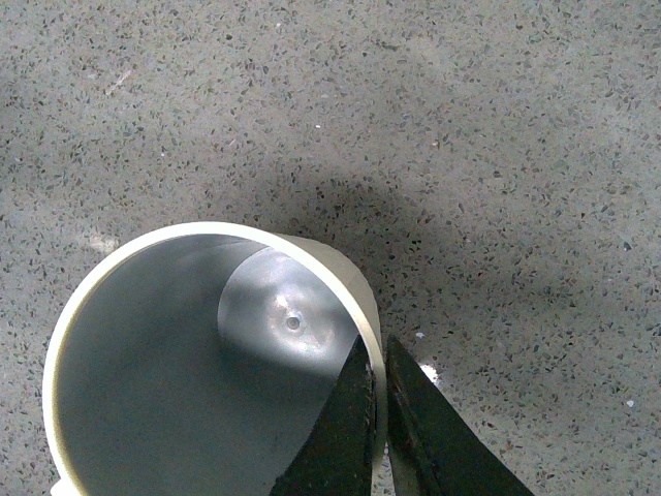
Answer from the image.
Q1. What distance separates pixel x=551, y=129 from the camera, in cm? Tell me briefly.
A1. Maybe 17.9 cm.

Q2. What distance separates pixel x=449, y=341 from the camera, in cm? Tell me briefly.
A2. Maybe 18.1 cm.

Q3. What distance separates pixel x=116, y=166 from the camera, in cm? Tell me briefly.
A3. Maybe 19.8 cm.

